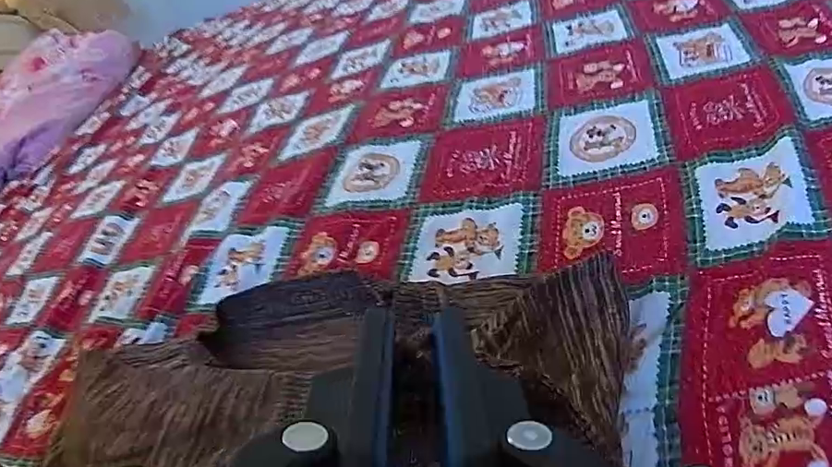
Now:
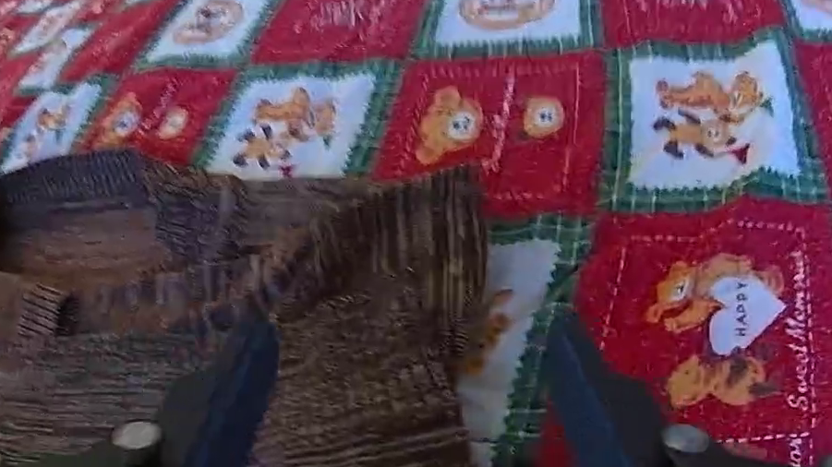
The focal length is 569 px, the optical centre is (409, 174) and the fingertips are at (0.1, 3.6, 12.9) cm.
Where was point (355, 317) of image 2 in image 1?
[553, 351]
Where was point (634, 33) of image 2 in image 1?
[695, 148]
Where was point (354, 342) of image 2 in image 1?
[557, 364]
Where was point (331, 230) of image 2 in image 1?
[532, 300]
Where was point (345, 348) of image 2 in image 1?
[552, 369]
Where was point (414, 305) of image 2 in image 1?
[590, 337]
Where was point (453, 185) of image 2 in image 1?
[601, 264]
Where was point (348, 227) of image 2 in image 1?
[541, 297]
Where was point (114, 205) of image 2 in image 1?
[334, 315]
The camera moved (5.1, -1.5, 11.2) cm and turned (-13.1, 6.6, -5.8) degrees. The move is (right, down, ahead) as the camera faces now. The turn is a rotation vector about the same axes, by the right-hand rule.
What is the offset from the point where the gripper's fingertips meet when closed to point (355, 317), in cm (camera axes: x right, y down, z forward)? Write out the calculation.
In image 1: (553, 351)
Lens distortion: too large to triangulate
Estimated depth ≈ 16.9 cm
Right of the camera = (x - centre x) * depth / focal length = (355 - 409) * 16.9 / 569 = -1.6 cm
Down from the camera = (y - centre y) * depth / focal length = (317 - 174) * 16.9 / 569 = 4.2 cm
Offset = (right, down, depth) - fingertips = (-1.6, 4.2, 16.9) - (0.1, 3.6, 12.9) = (-1.7, 0.6, 4.0) cm
Between the fingers? no
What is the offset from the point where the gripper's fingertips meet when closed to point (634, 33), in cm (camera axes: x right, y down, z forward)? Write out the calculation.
In image 1: (695, 148)
Lens distortion: too large to triangulate
Estimated depth ≈ 25.1 cm
Right of the camera ≈ 10.8 cm
Down from the camera ≈ -6.8 cm
Offset = (right, down, depth) - fingertips = (10.8, -6.8, 25.1) - (0.1, 3.6, 12.9) = (10.7, -10.4, 12.2) cm
Between the fingers? no
